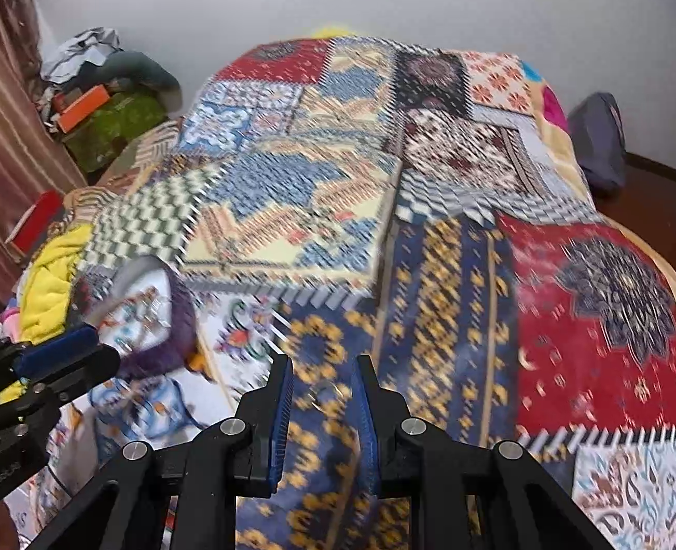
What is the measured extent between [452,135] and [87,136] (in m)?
1.644

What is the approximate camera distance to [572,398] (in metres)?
0.122

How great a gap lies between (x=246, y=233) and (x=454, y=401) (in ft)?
0.627

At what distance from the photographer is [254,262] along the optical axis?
22.8cm

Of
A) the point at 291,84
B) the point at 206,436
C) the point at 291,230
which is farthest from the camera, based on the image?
the point at 291,84

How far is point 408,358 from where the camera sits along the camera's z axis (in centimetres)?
18.8

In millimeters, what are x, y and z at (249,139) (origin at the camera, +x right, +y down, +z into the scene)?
(-154, -243, 520)

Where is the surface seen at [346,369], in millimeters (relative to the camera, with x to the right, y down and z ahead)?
(6, 58, 194)

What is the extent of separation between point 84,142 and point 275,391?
1.803 m

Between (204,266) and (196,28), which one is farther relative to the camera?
(196,28)

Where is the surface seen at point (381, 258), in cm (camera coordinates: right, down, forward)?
(2.8, -1.0, 20.7)

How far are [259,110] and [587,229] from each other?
56.2cm

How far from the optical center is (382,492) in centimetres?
6.5

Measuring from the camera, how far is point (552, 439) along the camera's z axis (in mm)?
113

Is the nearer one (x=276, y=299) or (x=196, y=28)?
(x=276, y=299)

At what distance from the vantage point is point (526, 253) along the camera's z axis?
0.639 ft

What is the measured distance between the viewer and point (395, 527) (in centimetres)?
12.6

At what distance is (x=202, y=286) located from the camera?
0.806 feet

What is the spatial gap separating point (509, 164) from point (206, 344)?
0.453 meters

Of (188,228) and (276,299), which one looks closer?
(276,299)

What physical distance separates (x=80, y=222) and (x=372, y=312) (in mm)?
895

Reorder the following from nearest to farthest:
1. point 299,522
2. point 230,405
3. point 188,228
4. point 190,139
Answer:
1. point 299,522
2. point 230,405
3. point 188,228
4. point 190,139

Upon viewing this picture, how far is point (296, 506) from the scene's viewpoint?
0.475 feet
